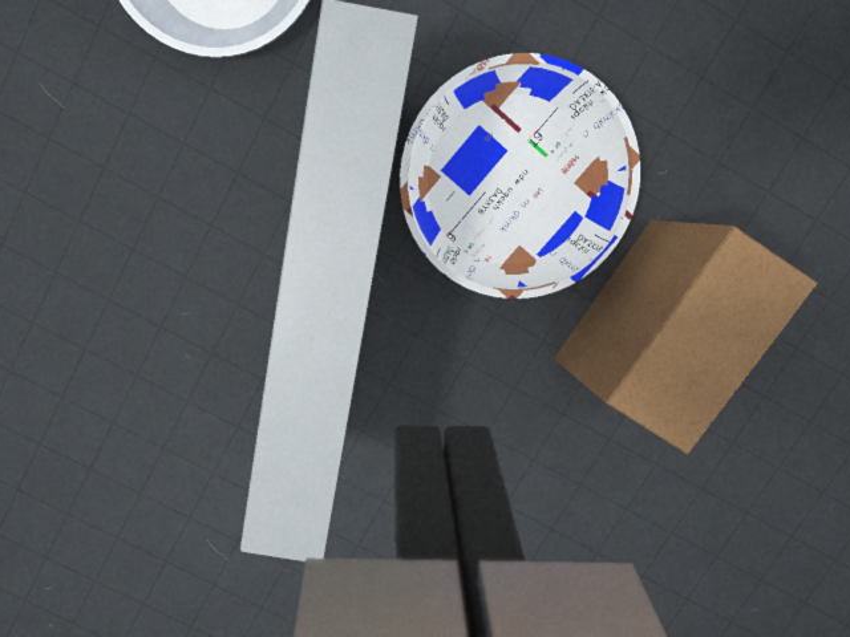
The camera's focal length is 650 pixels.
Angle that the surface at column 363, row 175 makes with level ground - 0 deg
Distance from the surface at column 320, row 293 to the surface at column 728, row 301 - 16 cm
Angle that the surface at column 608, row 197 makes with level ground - 57 deg
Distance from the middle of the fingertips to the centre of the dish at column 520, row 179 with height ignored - 8 cm
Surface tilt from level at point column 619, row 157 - 65 deg
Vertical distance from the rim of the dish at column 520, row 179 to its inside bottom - 2 cm
